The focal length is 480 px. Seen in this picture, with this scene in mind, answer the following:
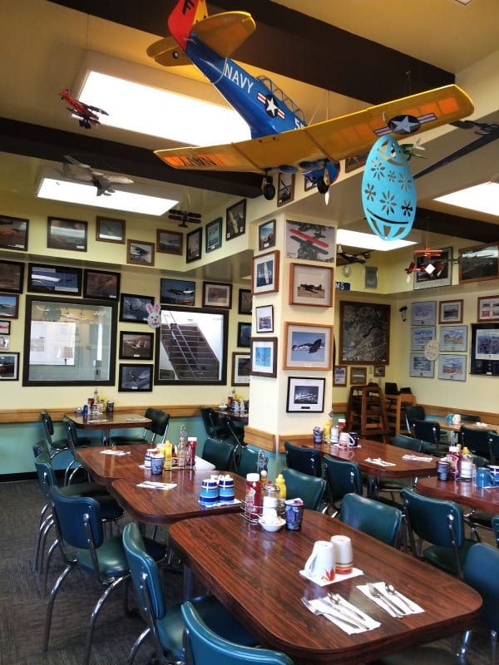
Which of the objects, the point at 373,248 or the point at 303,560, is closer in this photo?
the point at 303,560

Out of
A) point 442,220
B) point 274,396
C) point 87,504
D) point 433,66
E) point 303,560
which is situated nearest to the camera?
point 303,560

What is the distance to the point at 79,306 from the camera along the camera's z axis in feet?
20.8

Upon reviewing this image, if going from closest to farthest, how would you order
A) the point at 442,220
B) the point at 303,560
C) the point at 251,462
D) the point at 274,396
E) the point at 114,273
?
the point at 303,560 < the point at 251,462 < the point at 274,396 < the point at 442,220 < the point at 114,273

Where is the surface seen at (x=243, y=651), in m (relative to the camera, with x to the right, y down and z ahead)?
(-0.02, 0.79, 1.20)

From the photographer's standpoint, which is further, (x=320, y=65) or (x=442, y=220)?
(x=442, y=220)

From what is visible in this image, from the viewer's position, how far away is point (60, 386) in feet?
20.2

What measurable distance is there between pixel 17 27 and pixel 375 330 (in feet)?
22.7

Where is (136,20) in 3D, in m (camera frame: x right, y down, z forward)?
(-0.54, -1.50, 2.34)

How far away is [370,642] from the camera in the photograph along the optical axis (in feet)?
4.44

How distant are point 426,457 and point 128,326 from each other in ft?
13.7

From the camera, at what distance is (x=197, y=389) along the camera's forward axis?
7.00 metres

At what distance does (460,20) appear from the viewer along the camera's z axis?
2.53 m

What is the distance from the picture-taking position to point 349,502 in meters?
2.59

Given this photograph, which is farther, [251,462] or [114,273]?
[114,273]

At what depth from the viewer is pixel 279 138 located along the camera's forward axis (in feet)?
7.77

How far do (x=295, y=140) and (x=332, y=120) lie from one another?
0.21m

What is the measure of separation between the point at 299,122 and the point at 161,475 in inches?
91.6

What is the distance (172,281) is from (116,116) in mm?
3700

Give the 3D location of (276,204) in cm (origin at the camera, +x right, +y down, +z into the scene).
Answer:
(25, -118, 447)

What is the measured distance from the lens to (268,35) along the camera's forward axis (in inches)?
95.4

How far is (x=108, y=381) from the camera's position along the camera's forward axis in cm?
643

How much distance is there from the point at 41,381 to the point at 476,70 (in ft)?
18.1
